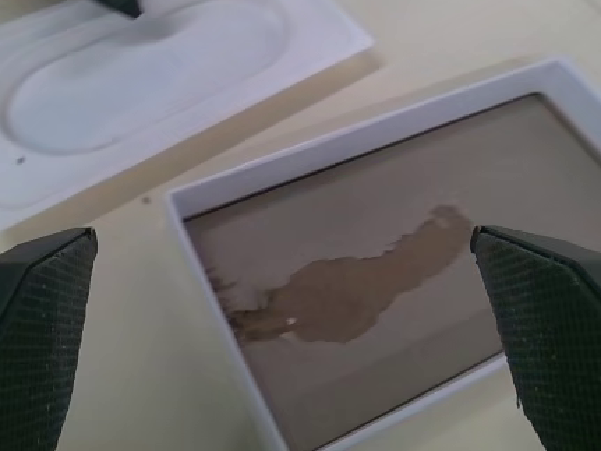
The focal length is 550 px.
Given the point at <116, 59> and the point at <596, 333>, return the one closer to the camera. Answer: point at <596, 333>
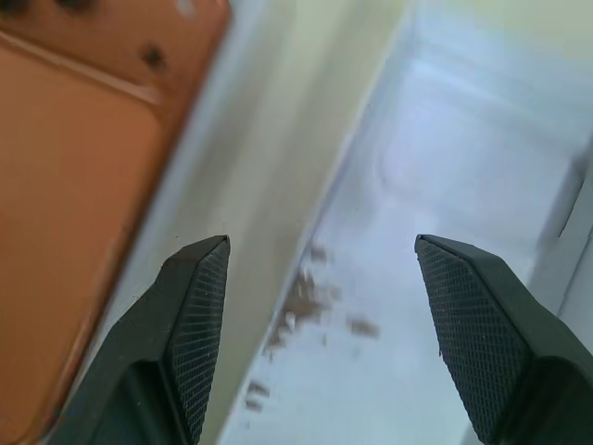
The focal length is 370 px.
Given the point at <321, 66> and the point at <485, 399>, return the one closer to the camera. Answer: point at <485, 399>
